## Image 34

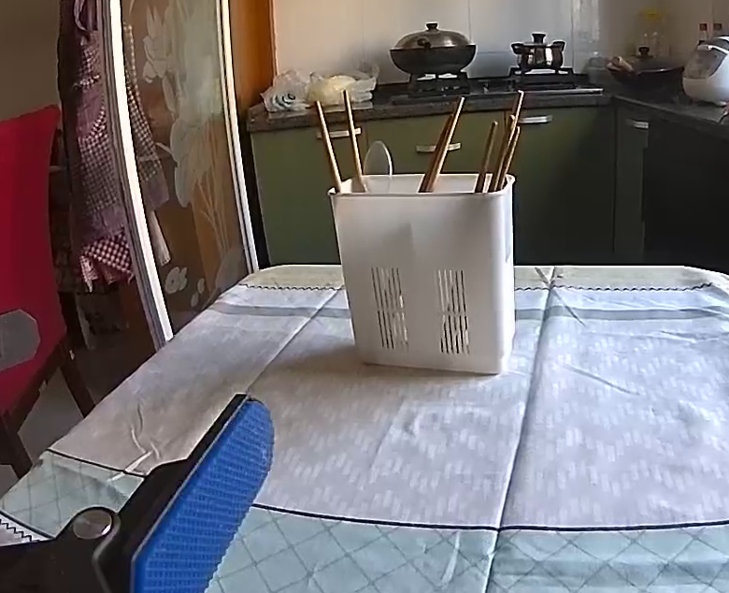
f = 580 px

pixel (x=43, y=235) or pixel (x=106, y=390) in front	Pixel (x=43, y=235)
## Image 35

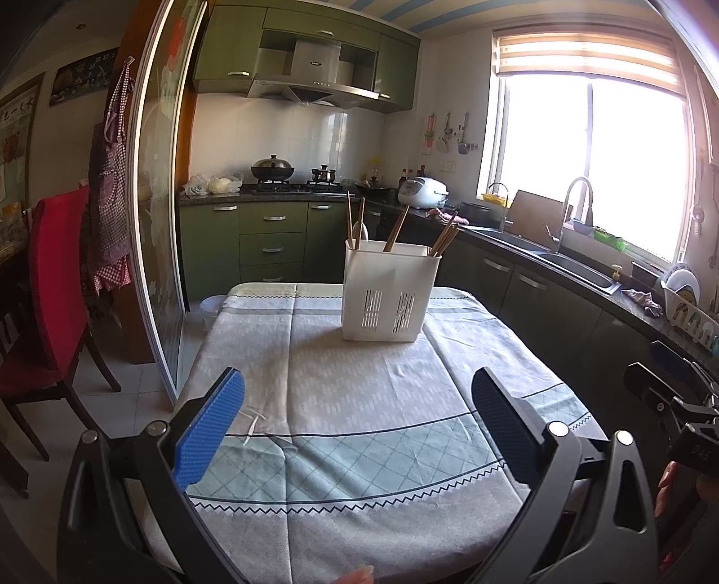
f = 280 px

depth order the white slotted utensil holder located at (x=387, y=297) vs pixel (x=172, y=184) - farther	Pixel (x=172, y=184)
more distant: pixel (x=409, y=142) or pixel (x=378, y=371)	Pixel (x=409, y=142)
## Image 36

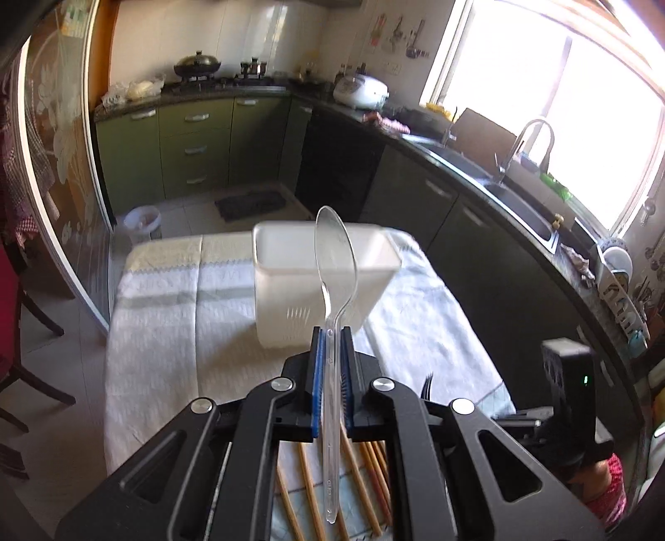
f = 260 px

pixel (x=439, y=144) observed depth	1.15 m
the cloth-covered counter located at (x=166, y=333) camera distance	0.29 m
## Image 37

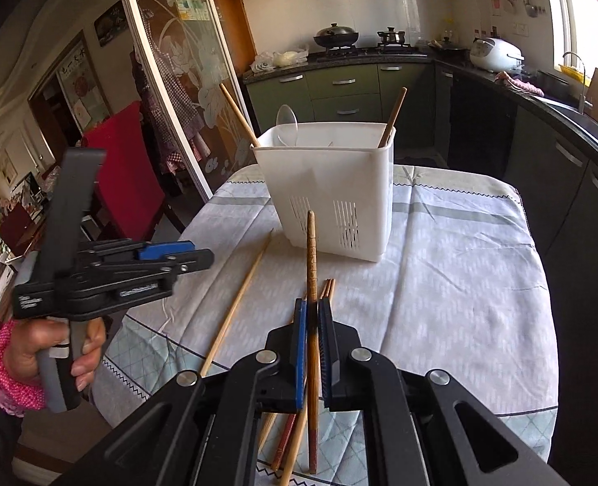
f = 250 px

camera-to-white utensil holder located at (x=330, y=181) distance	0.24 m
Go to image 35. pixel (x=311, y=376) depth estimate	0.37 m
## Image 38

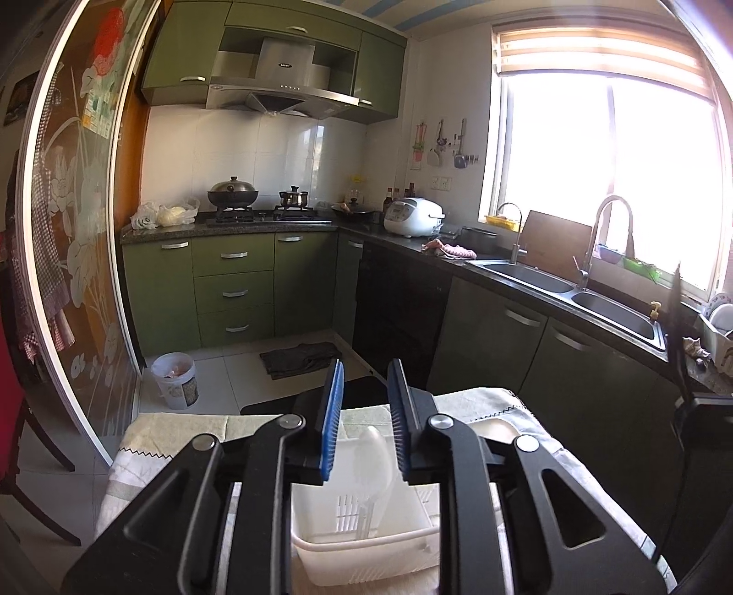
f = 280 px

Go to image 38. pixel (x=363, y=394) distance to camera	1.41 m
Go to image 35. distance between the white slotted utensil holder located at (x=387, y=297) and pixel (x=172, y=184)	1.49 m
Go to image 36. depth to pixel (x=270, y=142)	1.59 m
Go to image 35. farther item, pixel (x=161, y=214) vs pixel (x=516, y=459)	Pixel (x=161, y=214)
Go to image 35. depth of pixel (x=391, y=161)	2.27 m
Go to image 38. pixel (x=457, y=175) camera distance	1.53 m
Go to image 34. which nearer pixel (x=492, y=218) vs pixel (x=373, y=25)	Pixel (x=492, y=218)
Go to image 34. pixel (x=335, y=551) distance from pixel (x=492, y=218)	0.25 m
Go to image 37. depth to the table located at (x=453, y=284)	0.26 m
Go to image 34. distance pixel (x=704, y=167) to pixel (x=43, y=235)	1.64 m
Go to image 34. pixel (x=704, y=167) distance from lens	1.22 m
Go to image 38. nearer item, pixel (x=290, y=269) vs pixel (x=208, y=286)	Pixel (x=208, y=286)
